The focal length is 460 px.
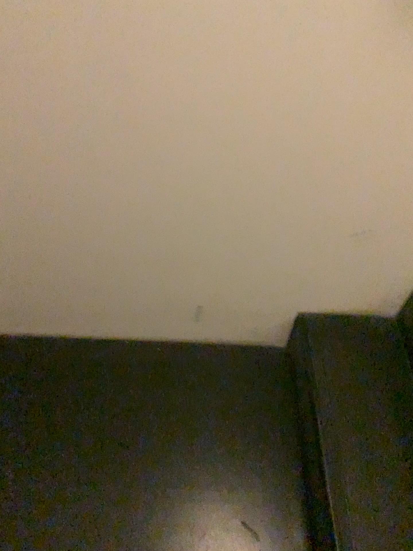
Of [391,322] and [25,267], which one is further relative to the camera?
[391,322]

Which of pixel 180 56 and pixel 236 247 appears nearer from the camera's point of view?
pixel 180 56

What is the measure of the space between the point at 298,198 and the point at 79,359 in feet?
2.55

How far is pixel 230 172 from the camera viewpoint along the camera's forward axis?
907 mm

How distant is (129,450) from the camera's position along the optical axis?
116 cm

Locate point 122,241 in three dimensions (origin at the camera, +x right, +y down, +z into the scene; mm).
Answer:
(-193, -66, 1059)

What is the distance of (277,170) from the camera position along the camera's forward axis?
0.90 metres

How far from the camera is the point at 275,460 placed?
45.7 inches

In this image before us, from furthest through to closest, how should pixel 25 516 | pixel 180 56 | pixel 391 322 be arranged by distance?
pixel 391 322
pixel 25 516
pixel 180 56

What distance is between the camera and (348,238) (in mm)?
1046

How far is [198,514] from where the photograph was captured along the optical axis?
1.07m

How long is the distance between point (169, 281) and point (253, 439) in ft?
1.53

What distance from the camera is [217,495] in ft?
3.62

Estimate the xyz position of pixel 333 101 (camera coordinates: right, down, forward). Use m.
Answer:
(0.22, -0.29, 0.79)

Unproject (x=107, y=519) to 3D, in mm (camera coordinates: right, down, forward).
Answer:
(-227, 575, 1055)

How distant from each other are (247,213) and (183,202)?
142 millimetres

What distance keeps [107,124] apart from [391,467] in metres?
0.92

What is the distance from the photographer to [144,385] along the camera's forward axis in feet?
4.19

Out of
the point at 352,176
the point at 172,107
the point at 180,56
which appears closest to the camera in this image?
the point at 180,56

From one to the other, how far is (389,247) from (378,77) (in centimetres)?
43

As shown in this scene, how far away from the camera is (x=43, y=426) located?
3.88 feet

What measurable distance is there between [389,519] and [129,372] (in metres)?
0.73

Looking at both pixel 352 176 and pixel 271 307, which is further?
pixel 271 307
